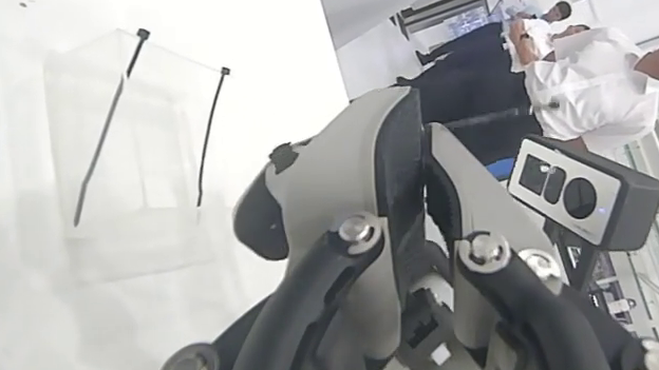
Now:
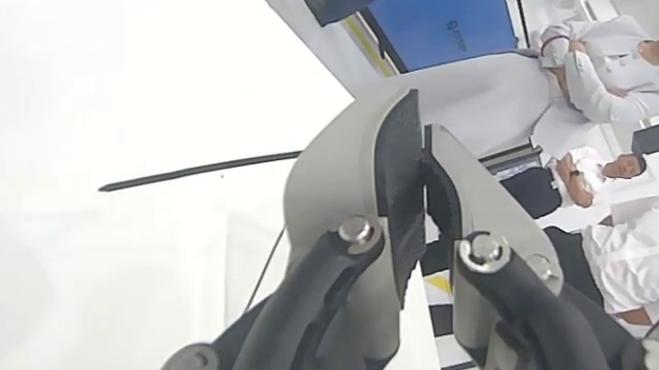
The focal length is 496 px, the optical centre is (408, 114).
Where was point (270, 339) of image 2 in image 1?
on the gripper
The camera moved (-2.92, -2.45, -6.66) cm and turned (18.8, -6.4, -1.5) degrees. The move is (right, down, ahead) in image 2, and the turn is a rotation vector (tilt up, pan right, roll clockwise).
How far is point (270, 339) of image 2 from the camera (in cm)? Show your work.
Same point in image 1: it moves with the camera, so can't triangulate
Depth by eye ≈ 7.2 cm
